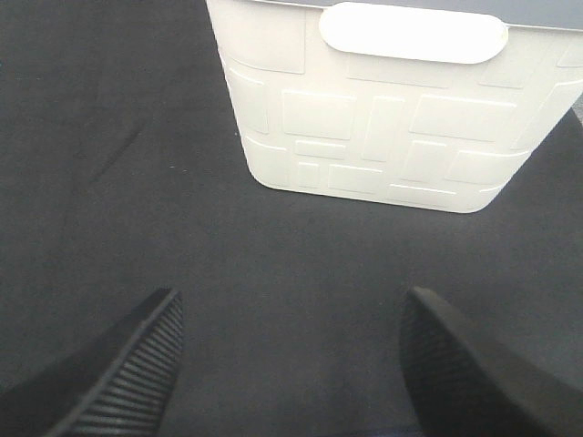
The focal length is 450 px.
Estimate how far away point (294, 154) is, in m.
0.34
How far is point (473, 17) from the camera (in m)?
0.22
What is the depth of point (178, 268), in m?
0.35
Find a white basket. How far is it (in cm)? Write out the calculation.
Location: (392, 137)
Edge pixels: (232, 106), (571, 106)
Apparent span = 571 − 232 = 339 px
Real span ≈ 20.8 cm
Distance from the camera = focal length × real span / apparent span = 450 × 20.8 / 339 = 27.6 cm
